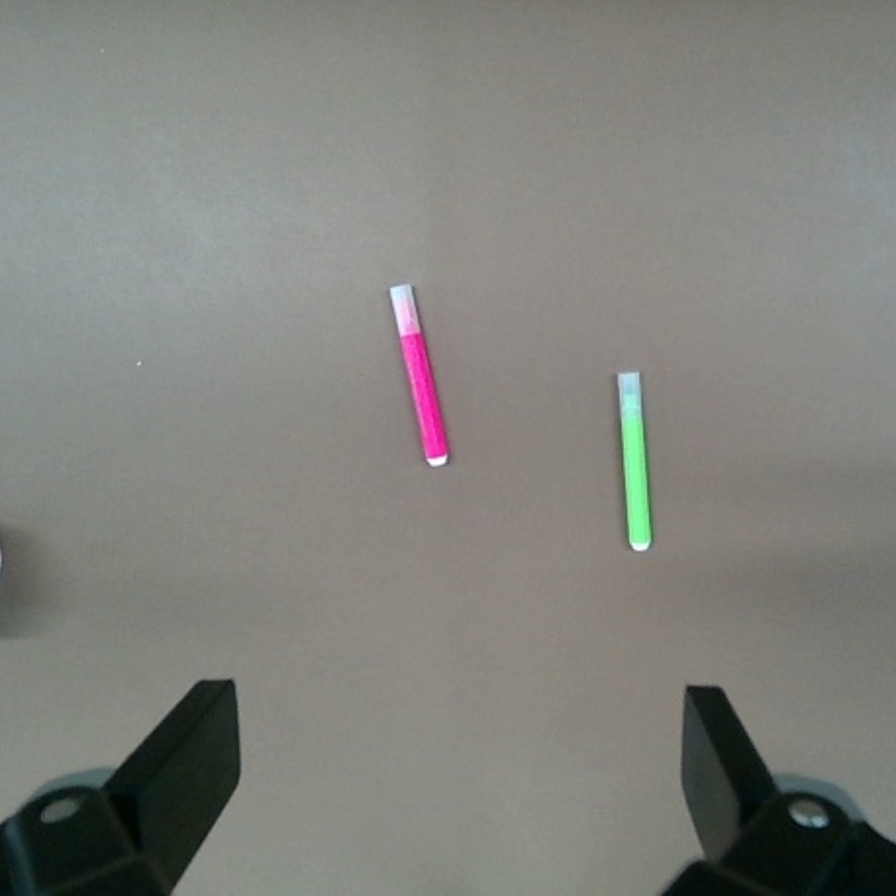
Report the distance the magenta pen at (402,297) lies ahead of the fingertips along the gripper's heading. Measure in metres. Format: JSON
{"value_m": 0.403}

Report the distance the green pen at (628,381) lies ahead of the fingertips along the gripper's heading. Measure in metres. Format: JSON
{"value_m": 0.398}

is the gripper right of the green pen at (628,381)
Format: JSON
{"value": false}

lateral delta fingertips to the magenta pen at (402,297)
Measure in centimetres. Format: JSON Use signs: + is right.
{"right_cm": -6.9}

